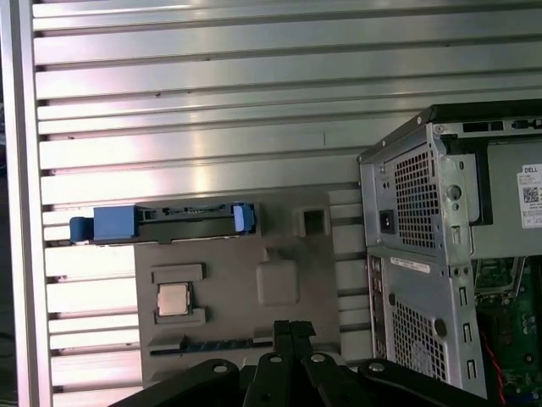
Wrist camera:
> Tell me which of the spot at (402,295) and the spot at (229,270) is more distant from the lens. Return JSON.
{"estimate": "spot at (229,270)"}
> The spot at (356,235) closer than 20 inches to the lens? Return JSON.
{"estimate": true}
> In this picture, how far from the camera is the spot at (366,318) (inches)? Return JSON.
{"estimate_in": 14.8}
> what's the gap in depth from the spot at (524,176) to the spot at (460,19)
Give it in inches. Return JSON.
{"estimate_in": 6.7}
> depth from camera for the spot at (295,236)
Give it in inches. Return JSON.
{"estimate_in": 14.6}
